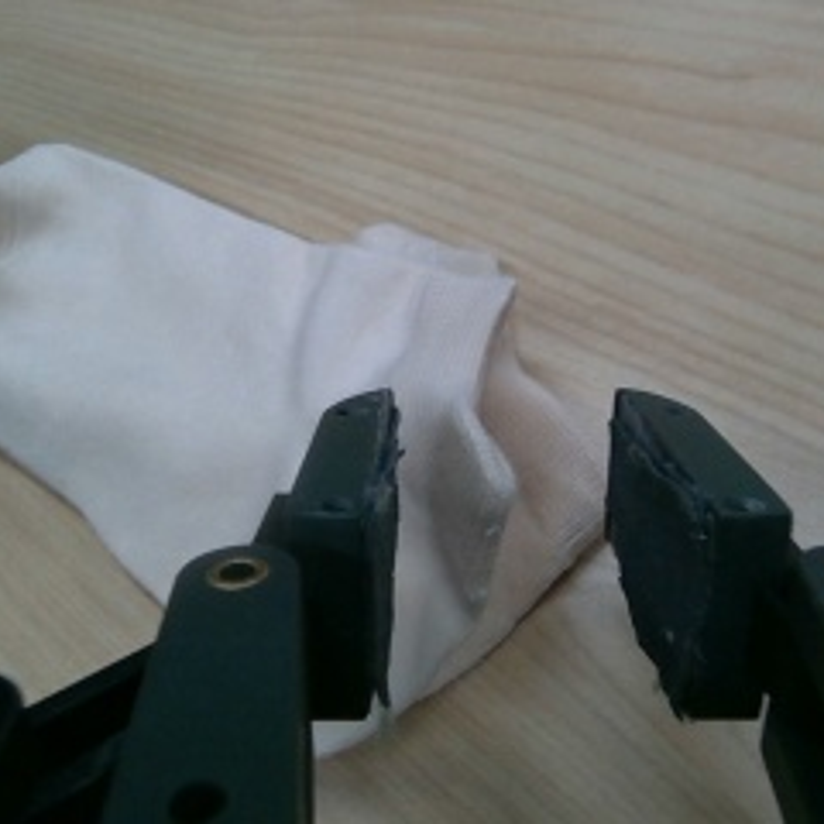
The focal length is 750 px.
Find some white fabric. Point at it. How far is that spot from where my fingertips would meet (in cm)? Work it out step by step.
Where the fingertips would meet: at (504, 454), depth ≈ 11.2 cm
White fabric: at (139, 334), depth ≈ 17.5 cm
Forward = object depth - fingertip depth = 17.5 - 11.2 = 6.3 cm
Right of the fingertips ≈ -8.1 cm
Down from the fingertips ≈ -2.4 cm
Distance = √(forward² + right² + down²) = √(6.3² + (-8.1)² + (-2.4)²) = 10.5 cm
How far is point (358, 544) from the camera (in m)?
0.071
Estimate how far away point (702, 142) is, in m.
0.170
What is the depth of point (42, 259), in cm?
19.2
